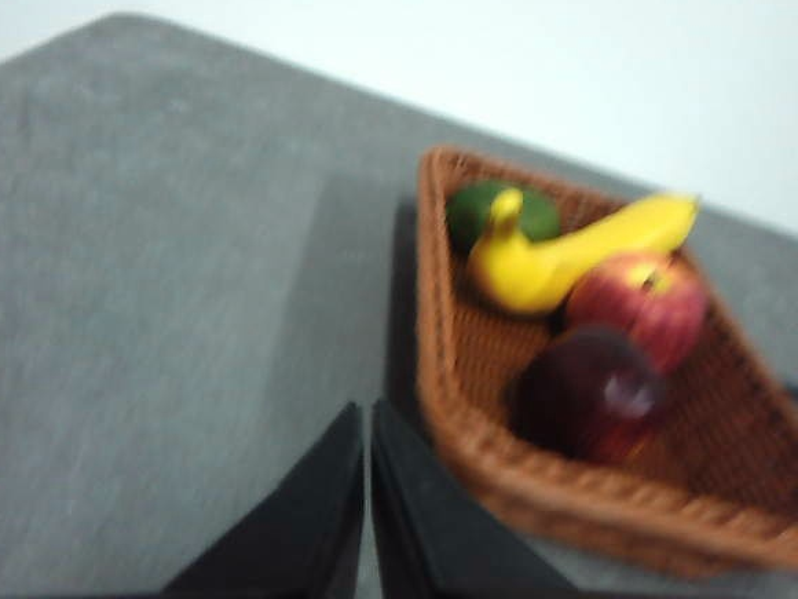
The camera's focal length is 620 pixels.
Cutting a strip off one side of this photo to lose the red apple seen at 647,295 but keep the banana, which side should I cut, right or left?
right

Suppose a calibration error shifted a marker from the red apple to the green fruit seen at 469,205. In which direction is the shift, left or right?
left

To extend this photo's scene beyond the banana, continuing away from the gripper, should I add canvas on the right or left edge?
right

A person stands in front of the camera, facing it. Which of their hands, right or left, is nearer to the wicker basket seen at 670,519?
left

